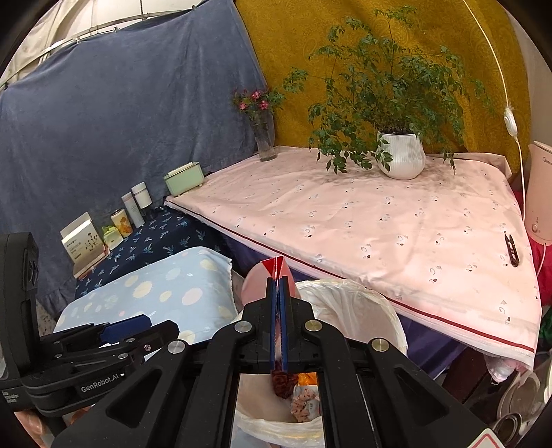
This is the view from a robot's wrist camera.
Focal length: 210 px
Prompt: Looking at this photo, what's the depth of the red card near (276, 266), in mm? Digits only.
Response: 144

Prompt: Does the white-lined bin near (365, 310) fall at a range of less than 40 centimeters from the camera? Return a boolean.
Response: True

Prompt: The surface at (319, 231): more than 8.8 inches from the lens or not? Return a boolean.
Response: True

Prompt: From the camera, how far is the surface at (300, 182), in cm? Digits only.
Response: 69

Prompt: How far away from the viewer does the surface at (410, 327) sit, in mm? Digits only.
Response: 244

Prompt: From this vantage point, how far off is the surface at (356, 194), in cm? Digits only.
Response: 52

